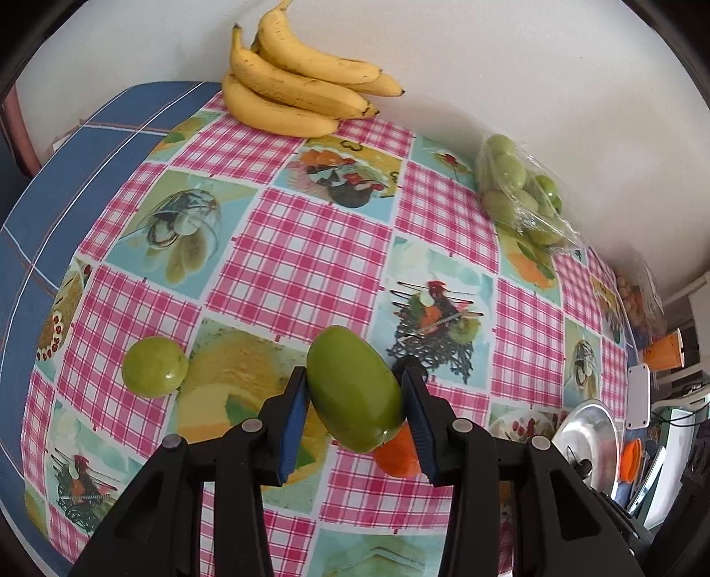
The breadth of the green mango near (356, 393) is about 3 cm.
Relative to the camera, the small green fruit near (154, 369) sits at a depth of 13 cm.
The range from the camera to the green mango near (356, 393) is 10 cm.
